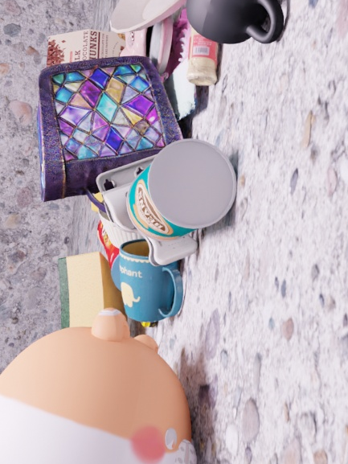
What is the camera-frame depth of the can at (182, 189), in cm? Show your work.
Opposite edges: (128, 193), (236, 193)
True size across the line of sight: about 12.8 cm
Apparent size = 236 - 128 = 108 px
Focal length: about 740 px
Distance from the camera = focal length * true size / apparent size = 740 * 12.8 / 108 = 87.7 cm
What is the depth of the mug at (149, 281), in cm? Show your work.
Opposite edges: (144, 240), (144, 326)
True size across the line of sight: about 12.1 cm
Apparent size = 326 - 240 = 86 px
Distance from the camera = focal length * true size / apparent size = 740 * 12.1 / 86 = 104.1 cm
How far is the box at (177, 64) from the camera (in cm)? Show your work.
Opposite edges: (178, 14), (188, 116)
True size across the line of sight: about 15.1 cm
Apparent size = sqrt((188 - 178)^2 + (116 - 14)^2) = 102 px
Distance from the camera = focal length * true size / apparent size = 740 * 15.1 / 102 = 109.5 cm
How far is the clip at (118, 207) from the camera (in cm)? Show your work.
Opposite edges: (126, 164), (162, 265)
True size across the line of sight: about 14.0 cm
Apparent size = sqrt((162 - 126)^2 + (265 - 164)^2) = 107 px
Distance from the camera = focal length * true size / apparent size = 740 * 14.0 / 107 = 96.8 cm
